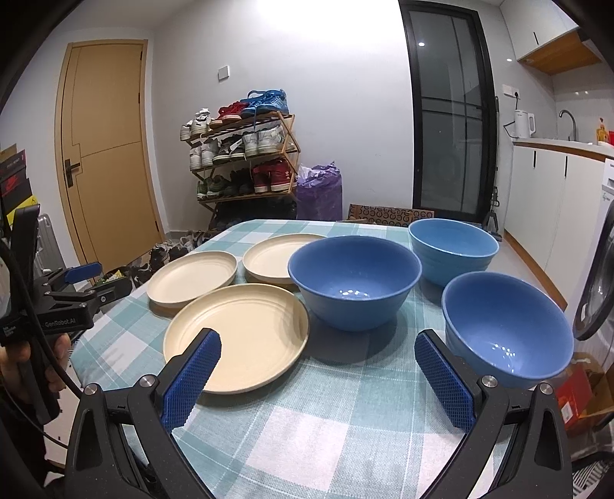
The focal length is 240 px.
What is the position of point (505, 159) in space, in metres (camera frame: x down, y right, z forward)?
(-0.874, 1.531, 1.323)

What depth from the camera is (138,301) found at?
0.371m

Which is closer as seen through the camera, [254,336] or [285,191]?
[254,336]

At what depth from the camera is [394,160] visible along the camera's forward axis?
115.2 cm

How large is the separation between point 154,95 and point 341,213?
6.795 feet

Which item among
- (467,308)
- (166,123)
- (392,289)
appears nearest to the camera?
(467,308)

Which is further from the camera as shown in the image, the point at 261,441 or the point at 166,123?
the point at 166,123

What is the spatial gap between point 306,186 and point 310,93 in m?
0.632

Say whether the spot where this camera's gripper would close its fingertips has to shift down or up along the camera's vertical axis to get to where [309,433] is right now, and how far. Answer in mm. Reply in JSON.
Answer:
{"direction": "down", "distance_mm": 119}

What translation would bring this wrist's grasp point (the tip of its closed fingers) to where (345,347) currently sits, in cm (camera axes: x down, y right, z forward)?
(6.4, 3.2, 14.5)

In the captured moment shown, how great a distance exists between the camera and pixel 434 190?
173.2 centimetres

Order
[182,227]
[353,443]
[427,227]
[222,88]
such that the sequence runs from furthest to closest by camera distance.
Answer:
[182,227] → [222,88] → [427,227] → [353,443]

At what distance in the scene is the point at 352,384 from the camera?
0.743ft

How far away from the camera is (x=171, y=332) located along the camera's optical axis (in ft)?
0.878

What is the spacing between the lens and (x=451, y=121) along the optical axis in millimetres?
1397

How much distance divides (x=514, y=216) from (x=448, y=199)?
61.7cm

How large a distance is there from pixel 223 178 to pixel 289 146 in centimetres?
46.6

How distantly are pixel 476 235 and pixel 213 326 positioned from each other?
479mm

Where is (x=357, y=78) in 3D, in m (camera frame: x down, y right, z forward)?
(-1.018, 0.212, 0.965)

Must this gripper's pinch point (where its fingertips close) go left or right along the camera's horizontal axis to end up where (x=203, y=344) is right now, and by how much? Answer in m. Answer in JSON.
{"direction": "left", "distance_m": 0.051}

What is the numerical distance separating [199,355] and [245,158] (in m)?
1.221

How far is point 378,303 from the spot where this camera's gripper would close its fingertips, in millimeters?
111

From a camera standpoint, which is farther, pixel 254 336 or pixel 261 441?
pixel 254 336

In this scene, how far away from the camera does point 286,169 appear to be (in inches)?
45.43

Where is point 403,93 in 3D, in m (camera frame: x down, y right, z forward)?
(-0.915, 0.451, 0.940)

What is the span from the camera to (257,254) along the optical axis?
19.53 inches

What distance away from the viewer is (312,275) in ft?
1.099
